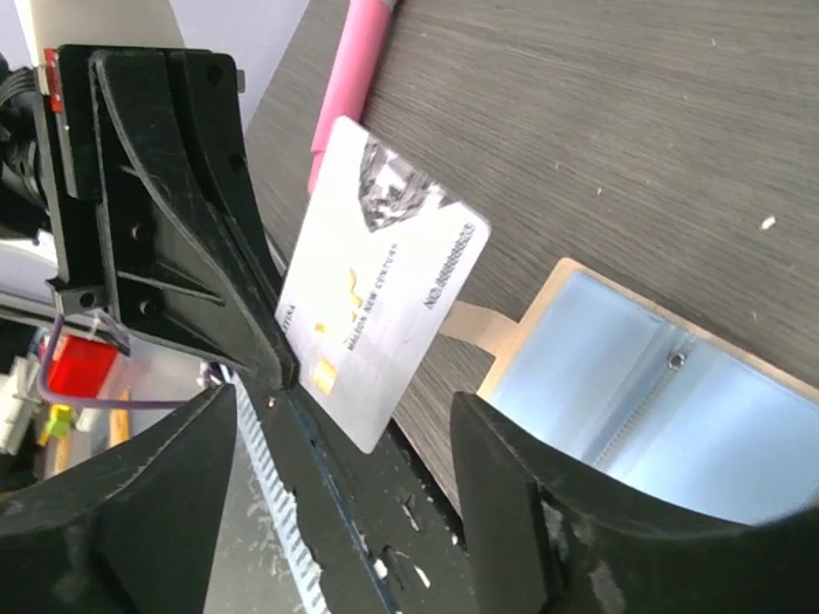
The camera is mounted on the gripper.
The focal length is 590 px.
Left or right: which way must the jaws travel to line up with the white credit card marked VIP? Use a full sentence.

To line up with the white credit card marked VIP, the gripper must shift right.

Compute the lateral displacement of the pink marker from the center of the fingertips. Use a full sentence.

The lateral move that lines the hand up with the pink marker is 0.4 cm to the right.

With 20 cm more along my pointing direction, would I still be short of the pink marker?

yes

